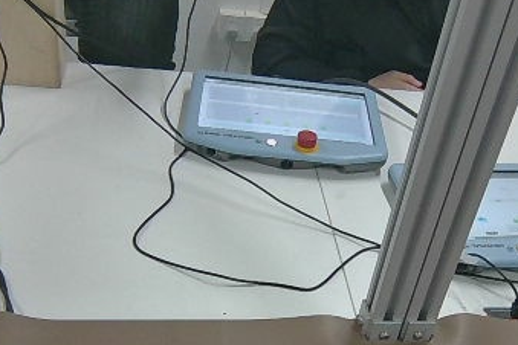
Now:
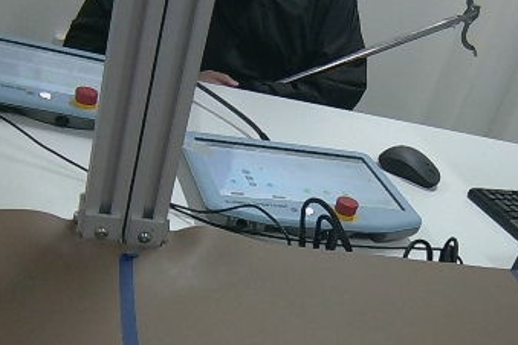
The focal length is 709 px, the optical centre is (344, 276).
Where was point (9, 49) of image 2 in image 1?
[228, 88]
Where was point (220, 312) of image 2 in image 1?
out of view
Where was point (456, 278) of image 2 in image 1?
out of view
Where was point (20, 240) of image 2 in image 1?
out of view
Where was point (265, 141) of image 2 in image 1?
hidden
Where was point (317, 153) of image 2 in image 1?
[517, 172]
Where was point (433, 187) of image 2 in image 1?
out of view
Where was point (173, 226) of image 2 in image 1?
hidden
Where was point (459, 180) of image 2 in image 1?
out of view
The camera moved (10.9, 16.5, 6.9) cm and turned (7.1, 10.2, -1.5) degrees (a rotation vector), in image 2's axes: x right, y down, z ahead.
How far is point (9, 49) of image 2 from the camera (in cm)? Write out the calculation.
Same point in image 1: (228, 88)
Lens distortion: small
Corrected for the turn = (228, 88) rotated by (-7.1, -10.2, 1.5) degrees = (102, 169)
Disparity in y = 169 - 49 = 120 px
Pixels from centre = 169 - 276 = -107 px
Depth = (focal length × move down - pixels from centre × move ahead) / disparity = (709 × 16.5 - (-107) × 6.9) / 120 = (11698.5 - (-738.3)) / 120 = 12436.8 / 120 = 103.6 cm
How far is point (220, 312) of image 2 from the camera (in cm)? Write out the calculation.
Same point in image 1: out of view, so can't triangulate
Depth by eye ≈ 53.3 cm
